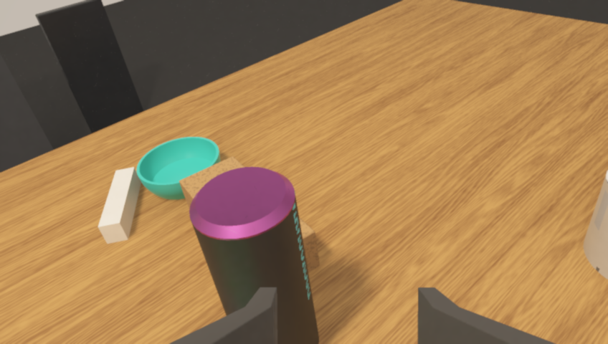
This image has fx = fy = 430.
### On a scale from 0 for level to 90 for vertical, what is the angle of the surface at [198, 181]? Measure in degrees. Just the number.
0

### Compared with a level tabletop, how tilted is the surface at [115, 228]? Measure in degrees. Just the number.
90

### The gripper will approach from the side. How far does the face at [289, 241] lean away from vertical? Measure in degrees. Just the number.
0

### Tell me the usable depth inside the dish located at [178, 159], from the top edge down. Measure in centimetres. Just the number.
2.2

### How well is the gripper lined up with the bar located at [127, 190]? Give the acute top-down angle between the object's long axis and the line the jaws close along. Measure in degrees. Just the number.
79

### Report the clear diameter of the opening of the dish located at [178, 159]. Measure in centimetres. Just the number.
7.9

